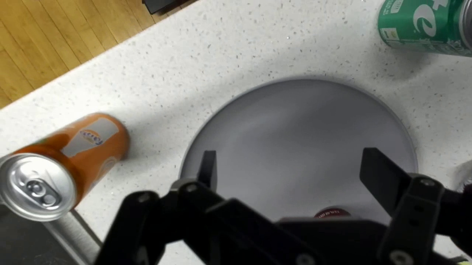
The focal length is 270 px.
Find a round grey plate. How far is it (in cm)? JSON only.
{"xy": [294, 121], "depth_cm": 28.4}
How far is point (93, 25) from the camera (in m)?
1.049
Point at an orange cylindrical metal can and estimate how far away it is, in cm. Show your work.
Location: (79, 154)
Edges: (48, 134), (81, 200)
Apparent size = √((81 - 48)² + (200 - 134)²) = 74 px
Physical size ≈ 5.7 cm
Distance = focal length × physical size / apparent size = 270 × 5.7 / 74 = 20.8 cm
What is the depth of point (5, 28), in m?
1.045
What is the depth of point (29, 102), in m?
0.274
